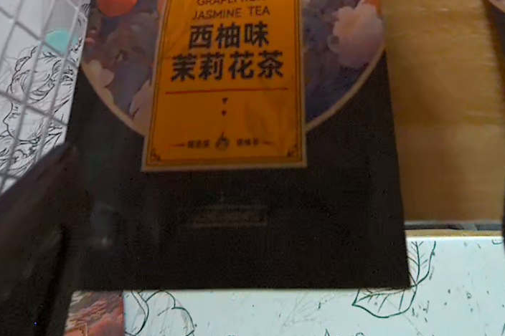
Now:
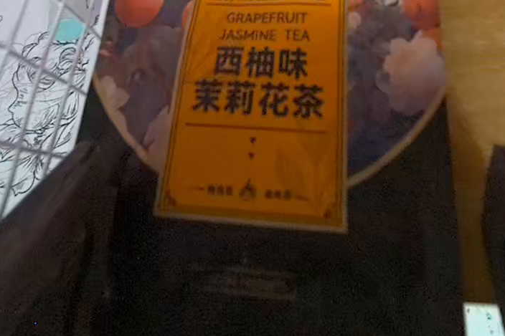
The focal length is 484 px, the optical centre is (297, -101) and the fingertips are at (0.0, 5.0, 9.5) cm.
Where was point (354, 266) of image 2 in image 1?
[313, 192]
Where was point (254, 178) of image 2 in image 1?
[227, 131]
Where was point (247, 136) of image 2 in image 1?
[220, 97]
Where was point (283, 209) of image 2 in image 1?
[252, 153]
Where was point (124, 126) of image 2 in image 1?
[111, 100]
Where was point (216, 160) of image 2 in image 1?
[193, 119]
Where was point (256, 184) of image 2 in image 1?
[229, 135]
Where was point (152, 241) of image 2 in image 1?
[142, 192]
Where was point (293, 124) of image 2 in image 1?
[258, 84]
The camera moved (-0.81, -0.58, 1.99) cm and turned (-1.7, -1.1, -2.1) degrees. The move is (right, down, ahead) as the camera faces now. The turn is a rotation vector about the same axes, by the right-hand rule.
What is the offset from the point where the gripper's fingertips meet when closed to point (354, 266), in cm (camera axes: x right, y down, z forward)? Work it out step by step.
Same point in image 1: (313, 192)
Lens distortion: small
Corrected for the turn = (313, 192) rotated by (1.7, 1.1, 2.1) degrees = (312, 173)
Shift in y = 173 − 266 = -93 px
Pixels from centre = 173 − (-101) = 274 px
Depth = (focal length × move down − pixels from centre × move ahead) / shift = (484 × (-0.58) − 274 × 1.99) / (-93) = (-280.72 − 545.26) / (-93) = -825.98 / (-93) = 8.9 cm
Right of the camera ≈ 1.1 cm
Down from the camera ≈ 6.3 cm
From the fingertips = (right, down, depth) − fingertips = (1.1, 6.3, 8.9) − (0.0, 5.0, 9.5) = (1.1, 1.3, -0.6) cm
Would the fingertips close on that exact spot? yes
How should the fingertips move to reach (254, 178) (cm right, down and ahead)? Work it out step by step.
Same point in image 1: (227, 131)
Lens distortion: small
Corrected for the turn = (227, 131) rotated by (1.7, 1.1, 2.1) degrees = (229, 110)
Shift in y = 110 − 178 = -68 px
Pixels from centre = 110 − (-101) = 211 px
Depth = (focal length × move down − pixels from centre × move ahead) / shift = (484 × (-0.58) − 211 × 1.99) / (-68) = (-280.72 − 419.89) / (-68) = -700.61 / (-68) = 10.3 cm
Right of the camera ≈ -0.9 cm
Down from the camera ≈ 5.6 cm
From the fingertips = (right, down, depth) − fingertips = (-0.9, 5.6, 10.3) − (0.0, 5.0, 9.5) = (-0.9, 0.6, 0.8) cm
Would the fingertips close on that exact spot? yes
